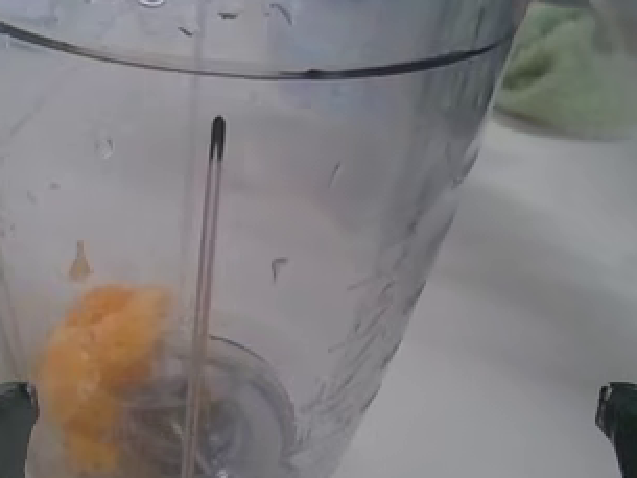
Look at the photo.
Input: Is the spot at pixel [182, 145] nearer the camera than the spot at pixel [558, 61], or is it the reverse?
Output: The spot at pixel [182, 145]
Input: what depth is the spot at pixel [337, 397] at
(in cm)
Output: Roughly 20.1 cm
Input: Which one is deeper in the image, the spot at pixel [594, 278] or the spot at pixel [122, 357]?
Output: The spot at pixel [594, 278]
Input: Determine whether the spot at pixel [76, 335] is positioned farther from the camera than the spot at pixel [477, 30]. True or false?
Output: True
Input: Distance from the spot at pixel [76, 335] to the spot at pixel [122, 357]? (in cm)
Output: Roughly 1.1 cm
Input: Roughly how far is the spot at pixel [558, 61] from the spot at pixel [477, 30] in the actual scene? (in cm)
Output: Roughly 39.1 cm
